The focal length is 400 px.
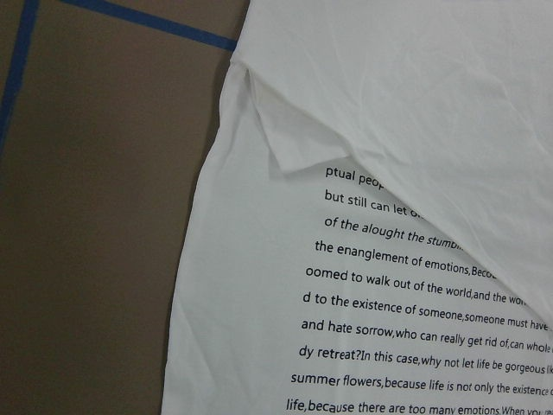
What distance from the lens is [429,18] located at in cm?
39.2

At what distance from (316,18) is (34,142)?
0.822 feet

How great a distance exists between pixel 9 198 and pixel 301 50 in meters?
0.255

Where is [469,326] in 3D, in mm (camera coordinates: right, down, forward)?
(190, 115, 396)

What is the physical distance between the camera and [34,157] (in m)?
0.285

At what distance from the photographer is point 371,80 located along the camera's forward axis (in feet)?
1.213

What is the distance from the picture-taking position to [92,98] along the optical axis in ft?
0.977

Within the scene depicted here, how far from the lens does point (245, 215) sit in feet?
1.080

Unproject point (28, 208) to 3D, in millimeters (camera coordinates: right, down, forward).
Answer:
(-175, -1, 282)

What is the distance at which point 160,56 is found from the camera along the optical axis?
1.027 feet

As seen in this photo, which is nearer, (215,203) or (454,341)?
(215,203)

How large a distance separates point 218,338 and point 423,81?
0.990ft

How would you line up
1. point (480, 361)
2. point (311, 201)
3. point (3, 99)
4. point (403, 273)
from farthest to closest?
point (480, 361)
point (403, 273)
point (311, 201)
point (3, 99)

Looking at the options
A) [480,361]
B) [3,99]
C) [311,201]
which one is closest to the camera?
[3,99]

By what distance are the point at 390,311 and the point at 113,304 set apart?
237 mm

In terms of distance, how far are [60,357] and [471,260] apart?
0.371 metres

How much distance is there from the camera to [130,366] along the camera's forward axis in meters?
0.300

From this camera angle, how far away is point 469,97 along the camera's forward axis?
15.89 inches

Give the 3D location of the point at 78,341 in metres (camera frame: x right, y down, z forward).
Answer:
(-0.143, 0.095, 0.289)

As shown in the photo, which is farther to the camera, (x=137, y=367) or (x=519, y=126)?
(x=519, y=126)

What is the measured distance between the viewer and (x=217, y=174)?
0.322 metres

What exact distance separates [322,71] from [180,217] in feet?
0.582

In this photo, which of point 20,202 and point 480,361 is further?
point 480,361
